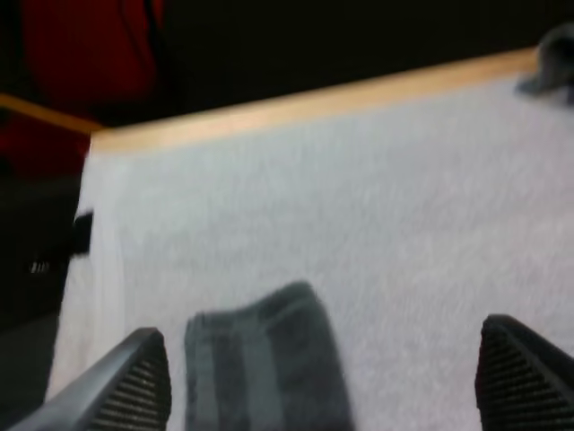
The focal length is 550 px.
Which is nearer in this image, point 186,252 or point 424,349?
point 424,349

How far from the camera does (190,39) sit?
1.22 meters

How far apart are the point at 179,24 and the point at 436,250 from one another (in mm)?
861

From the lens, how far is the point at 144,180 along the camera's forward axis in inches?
28.13

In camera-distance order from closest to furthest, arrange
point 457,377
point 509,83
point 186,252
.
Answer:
point 457,377, point 186,252, point 509,83

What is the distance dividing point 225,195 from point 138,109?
721mm

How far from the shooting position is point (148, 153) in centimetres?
75.0

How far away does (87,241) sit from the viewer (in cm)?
65.0

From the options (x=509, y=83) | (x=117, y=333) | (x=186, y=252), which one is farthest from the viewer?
(x=509, y=83)

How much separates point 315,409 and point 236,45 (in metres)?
0.95

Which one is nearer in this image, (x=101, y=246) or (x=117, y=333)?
(x=117, y=333)

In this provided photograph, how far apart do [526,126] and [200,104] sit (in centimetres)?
82.0

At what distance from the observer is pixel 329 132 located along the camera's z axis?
73.3cm

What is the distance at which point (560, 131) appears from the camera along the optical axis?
27.00 inches

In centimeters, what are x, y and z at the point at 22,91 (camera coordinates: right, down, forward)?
(-61.9, -30.2, 123.3)

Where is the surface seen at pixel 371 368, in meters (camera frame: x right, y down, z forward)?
(0.068, 0.133, 0.512)

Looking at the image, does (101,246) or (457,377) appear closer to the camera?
(457,377)

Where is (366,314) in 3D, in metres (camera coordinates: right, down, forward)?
(0.068, 0.090, 0.551)

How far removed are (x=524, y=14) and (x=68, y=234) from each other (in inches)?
40.21

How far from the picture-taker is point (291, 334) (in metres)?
0.51

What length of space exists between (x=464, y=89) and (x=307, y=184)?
0.27 metres

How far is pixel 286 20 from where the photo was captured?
1178 mm

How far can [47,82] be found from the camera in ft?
4.21
